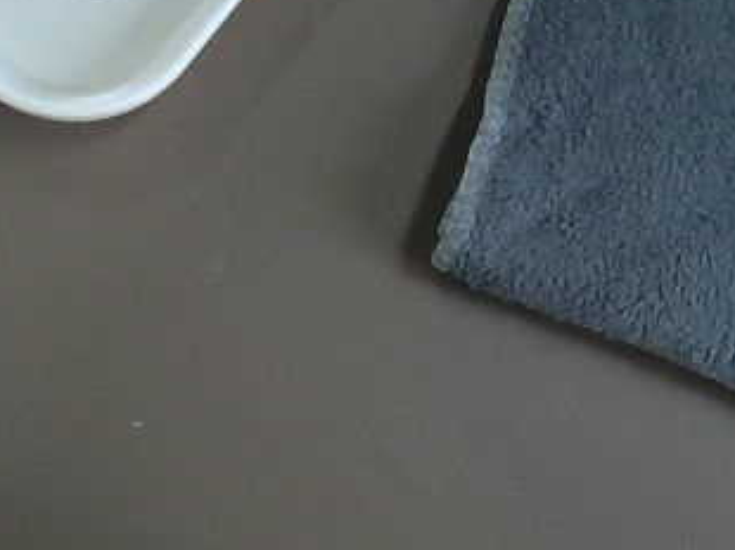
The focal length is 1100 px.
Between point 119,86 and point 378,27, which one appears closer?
point 119,86

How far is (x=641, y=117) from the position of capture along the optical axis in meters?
0.277

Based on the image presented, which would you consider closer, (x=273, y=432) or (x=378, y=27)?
(x=273, y=432)

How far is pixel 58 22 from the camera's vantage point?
26.9 centimetres

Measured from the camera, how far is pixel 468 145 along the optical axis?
0.921 ft

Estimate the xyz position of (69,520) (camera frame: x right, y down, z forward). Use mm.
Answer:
(-70, 58, 249)

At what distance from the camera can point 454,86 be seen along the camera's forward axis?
283mm

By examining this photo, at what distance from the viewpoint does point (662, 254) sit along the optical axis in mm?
268

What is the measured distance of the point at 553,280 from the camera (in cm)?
26.3

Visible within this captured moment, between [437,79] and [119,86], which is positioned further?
[437,79]

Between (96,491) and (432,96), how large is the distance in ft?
0.420

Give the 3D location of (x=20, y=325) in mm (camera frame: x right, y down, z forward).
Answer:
(-83, 12, 256)

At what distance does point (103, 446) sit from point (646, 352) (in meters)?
0.134

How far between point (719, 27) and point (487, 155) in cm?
6.8

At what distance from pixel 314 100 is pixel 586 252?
2.98 inches

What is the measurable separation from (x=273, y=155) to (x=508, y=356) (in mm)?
76

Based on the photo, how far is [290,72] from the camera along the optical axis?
0.910 feet

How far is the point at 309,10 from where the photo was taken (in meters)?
0.281

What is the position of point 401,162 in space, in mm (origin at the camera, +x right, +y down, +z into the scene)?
(8, -28, 277)

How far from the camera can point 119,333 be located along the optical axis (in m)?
0.259

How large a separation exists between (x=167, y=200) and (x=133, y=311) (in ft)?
0.094
